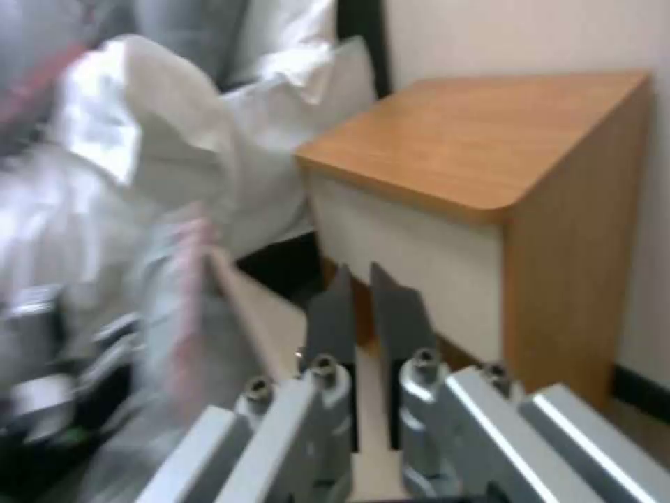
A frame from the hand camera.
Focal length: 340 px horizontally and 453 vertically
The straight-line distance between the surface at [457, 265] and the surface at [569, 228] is 12.8cm.
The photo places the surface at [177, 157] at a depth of 48.3cm.
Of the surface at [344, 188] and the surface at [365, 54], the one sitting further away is the surface at [365, 54].
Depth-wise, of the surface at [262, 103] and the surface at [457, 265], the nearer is the surface at [457, 265].
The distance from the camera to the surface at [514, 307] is 33.7cm.
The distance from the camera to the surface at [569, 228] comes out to 37.1cm.
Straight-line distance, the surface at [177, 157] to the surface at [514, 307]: 45.2cm.
